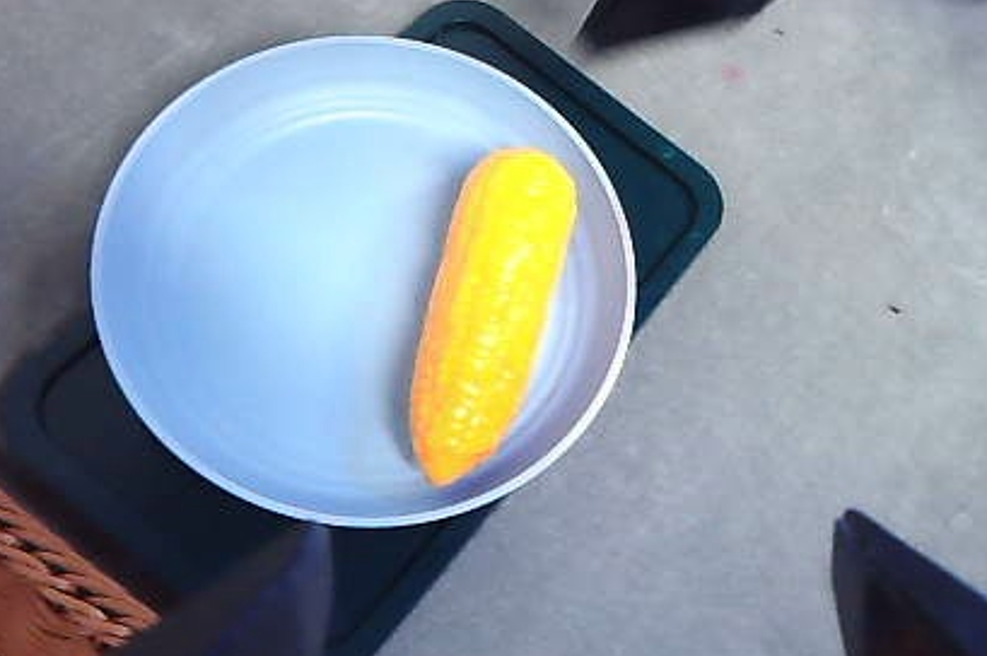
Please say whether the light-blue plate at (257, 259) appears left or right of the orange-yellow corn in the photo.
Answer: left
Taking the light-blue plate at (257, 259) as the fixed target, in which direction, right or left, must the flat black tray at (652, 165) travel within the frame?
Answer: left
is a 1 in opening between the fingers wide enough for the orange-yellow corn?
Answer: no
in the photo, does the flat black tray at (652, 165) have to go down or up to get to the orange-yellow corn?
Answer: down
